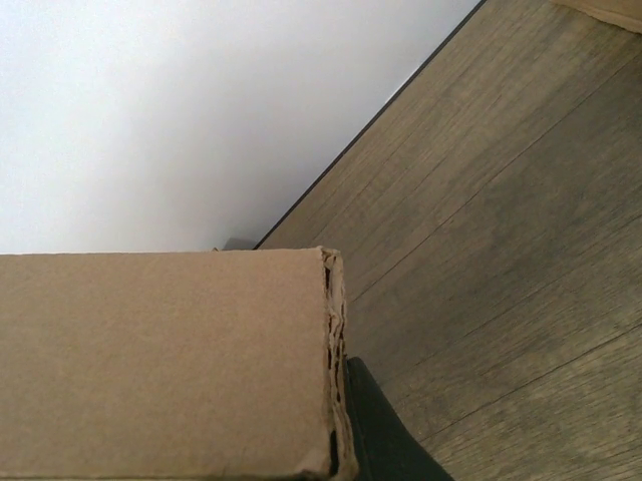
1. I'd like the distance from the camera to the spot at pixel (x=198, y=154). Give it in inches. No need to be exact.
Looks like 17 in.
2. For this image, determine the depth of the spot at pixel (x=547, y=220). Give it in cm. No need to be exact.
23 cm.
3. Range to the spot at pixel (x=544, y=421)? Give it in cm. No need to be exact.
The spot at pixel (x=544, y=421) sits about 19 cm away.
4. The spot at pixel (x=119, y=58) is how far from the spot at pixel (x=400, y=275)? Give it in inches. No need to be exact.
It comes to 13 in.
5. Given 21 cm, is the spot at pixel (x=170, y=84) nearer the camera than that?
Nope
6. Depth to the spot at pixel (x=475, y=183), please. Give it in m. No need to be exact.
About 0.27 m from the camera.
